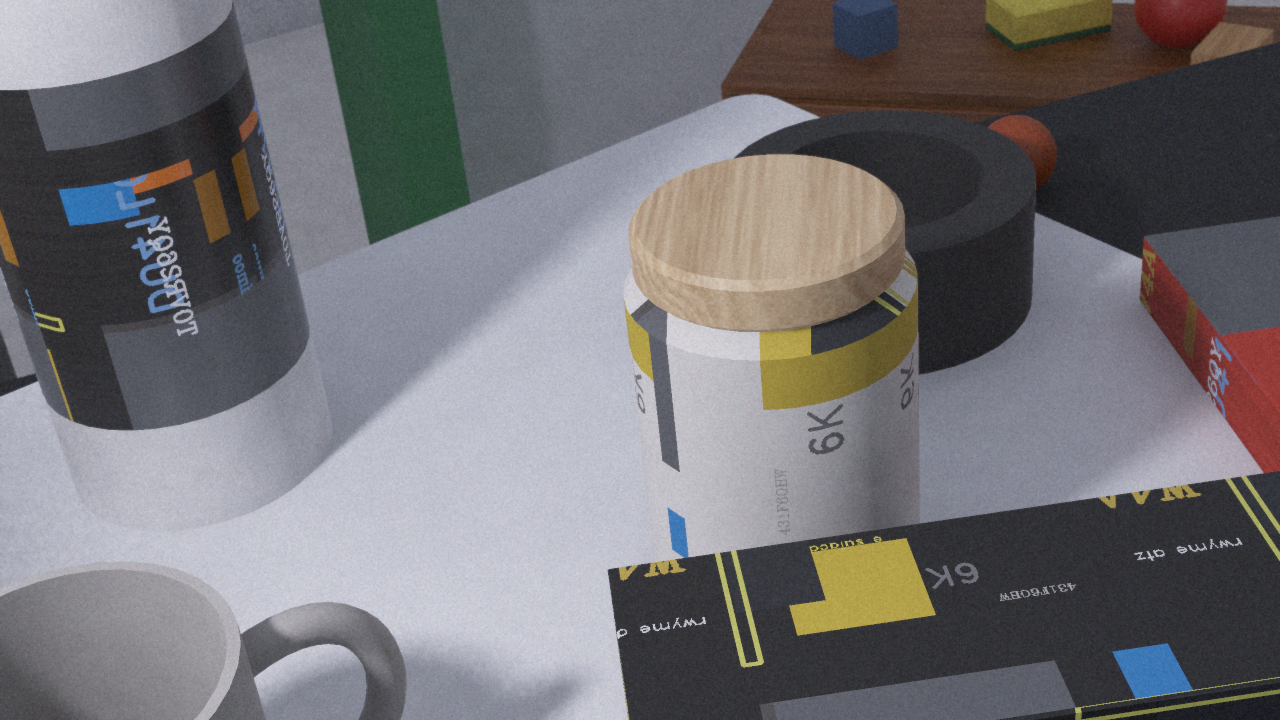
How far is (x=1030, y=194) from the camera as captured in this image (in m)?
0.59

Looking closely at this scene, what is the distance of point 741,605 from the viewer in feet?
1.30

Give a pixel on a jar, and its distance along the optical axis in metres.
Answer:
(773, 355), 0.429 metres

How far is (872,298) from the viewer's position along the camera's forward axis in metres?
0.43

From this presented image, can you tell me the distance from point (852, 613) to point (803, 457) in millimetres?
64

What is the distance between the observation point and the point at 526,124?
84.93 inches

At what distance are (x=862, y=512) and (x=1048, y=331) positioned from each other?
6.94 inches

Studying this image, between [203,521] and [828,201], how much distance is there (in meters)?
0.24

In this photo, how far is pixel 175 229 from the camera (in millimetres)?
507

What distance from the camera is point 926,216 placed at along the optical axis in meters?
0.66

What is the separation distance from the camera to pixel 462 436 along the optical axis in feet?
1.93

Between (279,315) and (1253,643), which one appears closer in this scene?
(1253,643)

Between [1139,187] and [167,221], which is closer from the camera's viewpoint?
[167,221]

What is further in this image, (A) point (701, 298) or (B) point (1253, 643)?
(A) point (701, 298)

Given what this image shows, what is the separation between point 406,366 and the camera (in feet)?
2.06

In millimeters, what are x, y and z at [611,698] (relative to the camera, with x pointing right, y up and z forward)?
(-8, -93, 476)

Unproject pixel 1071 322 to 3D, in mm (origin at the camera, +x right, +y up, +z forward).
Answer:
(152, 13, 611)

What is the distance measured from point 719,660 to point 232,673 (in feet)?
0.35
